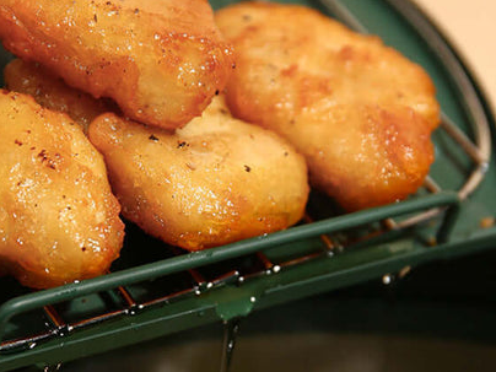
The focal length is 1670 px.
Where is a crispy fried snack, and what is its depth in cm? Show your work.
Position in the image: (334, 101)
Edge pixels: (221, 10), (425, 177)
Apparent span = sqrt((425 - 221)**2 + (177 - 10)**2) = 264 px
Actual span ~ 5.4 cm
Distance from the camera = focal length * actual span / apparent span = 1670 * 5.4 / 264 = 34.2 cm
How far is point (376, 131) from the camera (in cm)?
33.6
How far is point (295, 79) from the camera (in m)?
0.340
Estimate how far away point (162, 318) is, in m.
0.312
